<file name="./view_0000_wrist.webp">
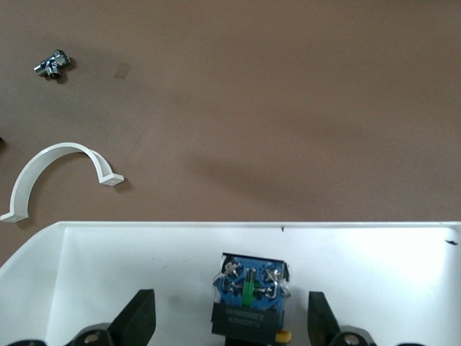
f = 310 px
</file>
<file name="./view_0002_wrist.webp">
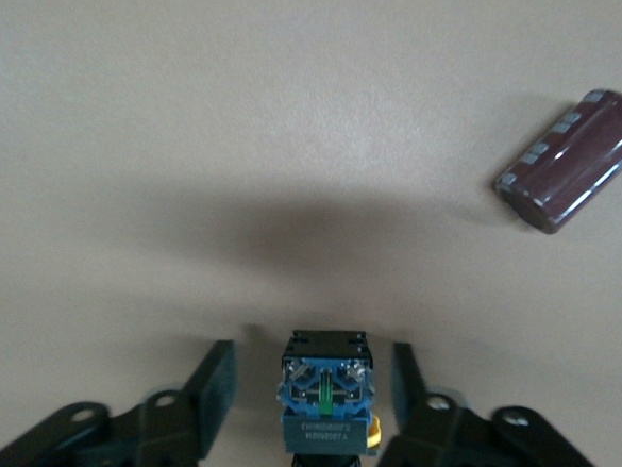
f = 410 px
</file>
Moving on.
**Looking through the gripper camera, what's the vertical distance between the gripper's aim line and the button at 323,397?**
Down: 0.3 inches

